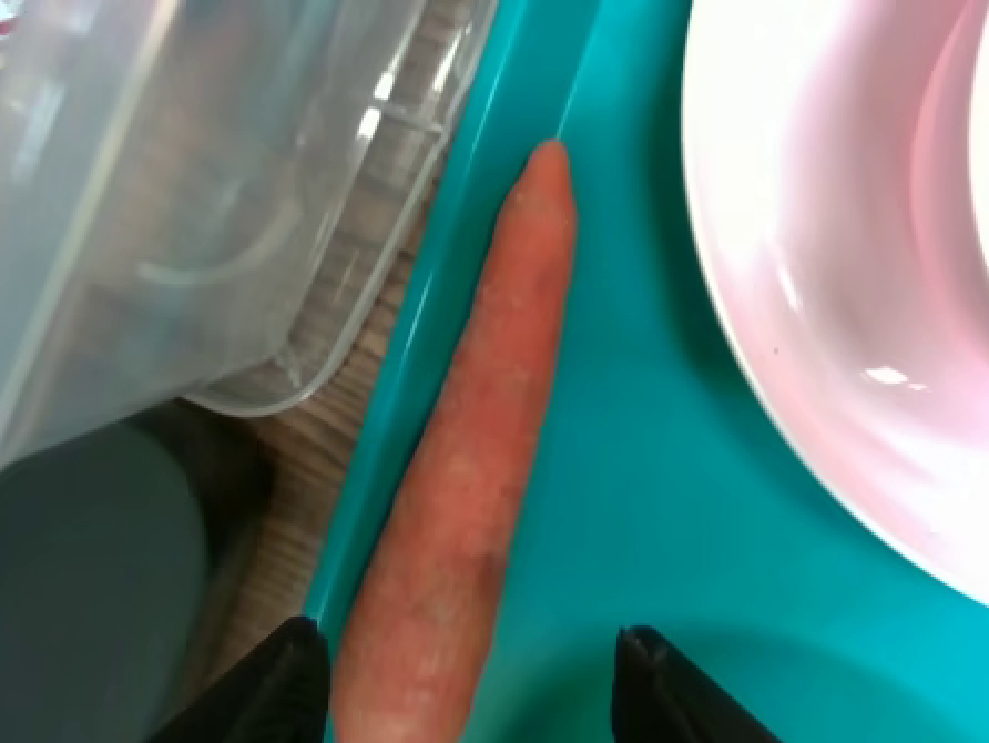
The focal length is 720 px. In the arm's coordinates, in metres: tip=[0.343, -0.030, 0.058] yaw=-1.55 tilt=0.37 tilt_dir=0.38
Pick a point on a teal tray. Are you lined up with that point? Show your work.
Teal tray: at (688, 540)
Where the gripper would land: (496, 557)
Error right in the image ≈ 0.038 m
Error up in the image ≈ -0.002 m
Image right, in the arm's axes = (cos(yaw), sin(yaw)) = (cos(-1.55), sin(-1.55)) = (0.021, -1.000)
Image up, in the arm's axes = (-sin(yaw), cos(yaw)) = (1.000, 0.021)
Move = error right · image right + error up · image up = 0.038 · (0.021, -1.000) + (-0.002) · (1.000, 0.021) = (-0.001, -0.038) m
New position = tip + move = (0.343, -0.030) + (-0.001, -0.038) = (0.342, -0.068) m
Distance to move = √((-0.001)² + (-0.038)²) = 0.038 m
Lined up (within 0.02 m)? 0.038 ≥ 0.02, so no
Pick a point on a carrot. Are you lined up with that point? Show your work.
Carrot: at (417, 635)
Where the gripper would land: (496, 557)
Error right in the image ≈ -0.013 m
Error up in the image ≈ -0.014 m
Image right, in the arm's axes = (cos(yaw), sin(yaw)) = (cos(-1.55), sin(-1.55)) = (0.021, -1.000)
Image up, in the arm's axes = (-sin(yaw), cos(yaw)) = (1.000, 0.021)
Move = error right · image right + error up · image up = -0.013 · (0.021, -1.000) + (-0.014) · (1.000, 0.021) = (-0.014, 0.013) m
New position = tip + move = (0.343, -0.030) + (-0.014, 0.013) = (0.329, -0.017) m
Distance to move = √((-0.014)² + 0.013²) = 0.019 m
Lined up (within 0.02 m)? 0.019 < 0.02, so yes
